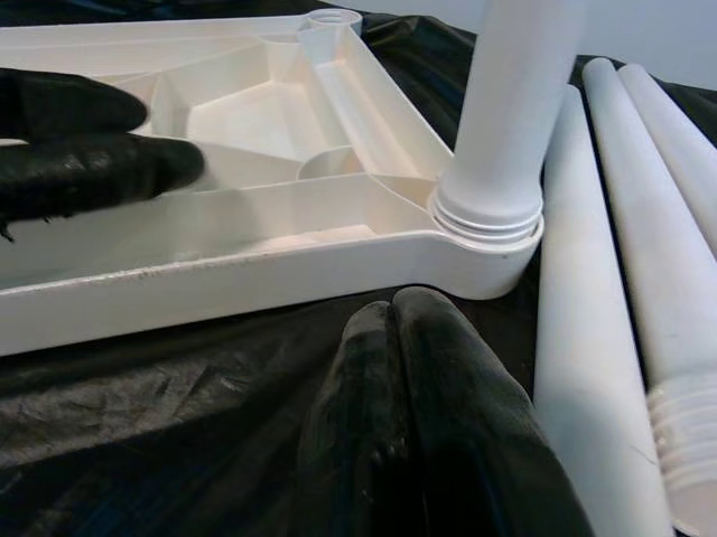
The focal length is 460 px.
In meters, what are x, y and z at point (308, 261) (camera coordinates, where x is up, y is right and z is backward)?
(0.001, -0.017, -0.153)

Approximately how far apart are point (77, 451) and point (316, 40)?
27.7cm

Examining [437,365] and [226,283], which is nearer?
[437,365]

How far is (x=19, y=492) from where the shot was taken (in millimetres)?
121

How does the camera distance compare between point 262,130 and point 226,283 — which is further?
point 262,130

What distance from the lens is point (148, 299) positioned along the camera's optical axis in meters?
0.146

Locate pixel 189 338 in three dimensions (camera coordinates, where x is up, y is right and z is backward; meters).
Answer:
(-0.026, -0.058, -0.155)

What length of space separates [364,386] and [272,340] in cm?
9.7

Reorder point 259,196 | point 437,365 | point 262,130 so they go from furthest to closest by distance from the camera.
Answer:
1. point 262,130
2. point 259,196
3. point 437,365

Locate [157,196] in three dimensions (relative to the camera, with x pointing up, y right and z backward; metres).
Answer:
(0.022, -0.066, -0.149)

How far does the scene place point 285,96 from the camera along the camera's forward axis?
296 mm

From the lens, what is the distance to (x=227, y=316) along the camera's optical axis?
0.528 feet

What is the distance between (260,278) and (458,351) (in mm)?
99

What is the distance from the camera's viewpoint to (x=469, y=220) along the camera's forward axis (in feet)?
0.512

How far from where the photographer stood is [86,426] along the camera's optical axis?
13.7cm

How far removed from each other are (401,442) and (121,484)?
0.105m

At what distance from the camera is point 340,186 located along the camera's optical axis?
0.176 meters

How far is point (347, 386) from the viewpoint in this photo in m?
0.065

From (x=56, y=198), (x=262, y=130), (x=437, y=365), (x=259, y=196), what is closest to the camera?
(x=437, y=365)

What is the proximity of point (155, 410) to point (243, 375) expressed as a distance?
0.092 ft

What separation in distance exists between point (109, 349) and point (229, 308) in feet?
0.138

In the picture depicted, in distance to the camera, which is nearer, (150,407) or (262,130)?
(150,407)

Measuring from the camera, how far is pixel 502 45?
123mm
